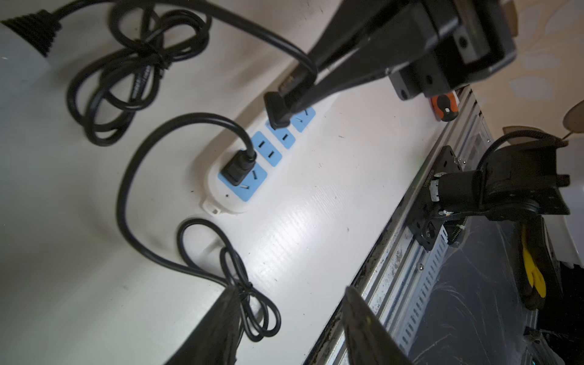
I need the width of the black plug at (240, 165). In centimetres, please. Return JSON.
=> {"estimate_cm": 1.8}
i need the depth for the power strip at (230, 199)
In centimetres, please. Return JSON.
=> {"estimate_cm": 17.2}
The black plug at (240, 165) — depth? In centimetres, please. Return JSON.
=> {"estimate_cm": 16.7}
